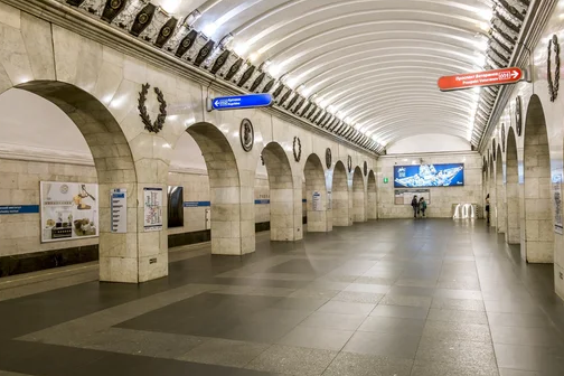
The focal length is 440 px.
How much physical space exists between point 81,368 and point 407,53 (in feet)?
39.8

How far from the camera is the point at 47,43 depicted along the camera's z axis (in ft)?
20.9

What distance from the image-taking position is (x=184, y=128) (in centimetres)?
939

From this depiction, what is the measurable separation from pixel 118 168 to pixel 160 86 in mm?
1848

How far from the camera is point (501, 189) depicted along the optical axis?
15484mm

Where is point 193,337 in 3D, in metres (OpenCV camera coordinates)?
(-0.98, 1.65, 4.85)

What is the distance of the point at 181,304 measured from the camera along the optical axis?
6.40 m

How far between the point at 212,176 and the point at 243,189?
3.10ft

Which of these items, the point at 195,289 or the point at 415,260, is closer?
the point at 195,289

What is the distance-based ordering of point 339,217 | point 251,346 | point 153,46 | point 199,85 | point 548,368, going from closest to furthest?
point 548,368 < point 251,346 < point 153,46 < point 199,85 < point 339,217

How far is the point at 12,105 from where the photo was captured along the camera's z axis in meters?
9.87

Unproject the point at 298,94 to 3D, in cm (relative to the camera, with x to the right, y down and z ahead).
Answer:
(53, -300, 1405)

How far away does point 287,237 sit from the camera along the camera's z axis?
15.3m

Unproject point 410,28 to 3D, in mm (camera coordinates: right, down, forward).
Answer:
(3316, -4121, 11244)

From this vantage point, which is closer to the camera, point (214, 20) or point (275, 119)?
point (214, 20)

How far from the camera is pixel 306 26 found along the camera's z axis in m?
10.6

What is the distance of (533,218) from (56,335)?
29.7 feet

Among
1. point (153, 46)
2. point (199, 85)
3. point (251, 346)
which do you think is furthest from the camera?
point (199, 85)

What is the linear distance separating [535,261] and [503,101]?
5.59 meters

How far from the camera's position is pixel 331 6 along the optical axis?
9.80 meters

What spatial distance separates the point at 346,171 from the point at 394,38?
36.0 ft

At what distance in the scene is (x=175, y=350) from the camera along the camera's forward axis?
14.6ft

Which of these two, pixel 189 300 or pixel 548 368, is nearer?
pixel 548 368
